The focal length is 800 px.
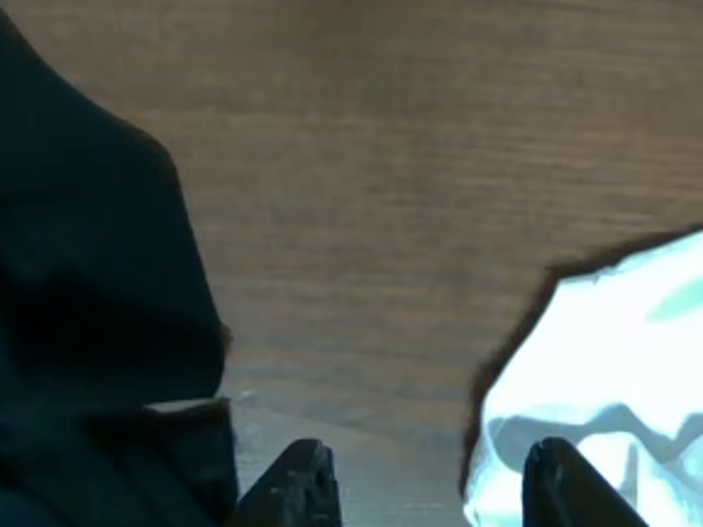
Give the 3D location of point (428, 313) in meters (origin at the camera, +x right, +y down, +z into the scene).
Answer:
(0.034, 0.021, 0.343)

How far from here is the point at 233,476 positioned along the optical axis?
33.9cm

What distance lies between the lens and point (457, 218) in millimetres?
343

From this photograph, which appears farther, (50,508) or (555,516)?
(50,508)

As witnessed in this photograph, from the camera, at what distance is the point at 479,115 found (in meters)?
0.344

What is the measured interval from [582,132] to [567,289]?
2.78 inches

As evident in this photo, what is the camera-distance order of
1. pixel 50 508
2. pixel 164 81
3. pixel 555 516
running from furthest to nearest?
pixel 164 81 → pixel 50 508 → pixel 555 516

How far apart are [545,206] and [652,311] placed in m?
0.066

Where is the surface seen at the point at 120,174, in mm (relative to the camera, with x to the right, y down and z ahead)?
(-93, -37, 333)

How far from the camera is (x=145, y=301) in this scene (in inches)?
13.00

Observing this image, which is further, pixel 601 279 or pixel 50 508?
pixel 601 279

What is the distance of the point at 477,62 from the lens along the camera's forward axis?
34.3 centimetres

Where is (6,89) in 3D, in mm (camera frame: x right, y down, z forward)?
(-138, -71, 329)

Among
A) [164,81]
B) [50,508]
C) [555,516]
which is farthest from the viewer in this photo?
[164,81]

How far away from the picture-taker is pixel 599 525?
0.228 ft

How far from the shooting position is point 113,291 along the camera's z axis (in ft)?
1.071

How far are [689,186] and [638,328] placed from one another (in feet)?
0.228

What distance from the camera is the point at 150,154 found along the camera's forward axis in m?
0.337

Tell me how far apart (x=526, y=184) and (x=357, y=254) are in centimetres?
8.0

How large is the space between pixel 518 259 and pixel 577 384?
0.060m

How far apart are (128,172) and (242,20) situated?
80 mm

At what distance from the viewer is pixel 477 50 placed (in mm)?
343

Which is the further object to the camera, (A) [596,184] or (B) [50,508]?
(A) [596,184]
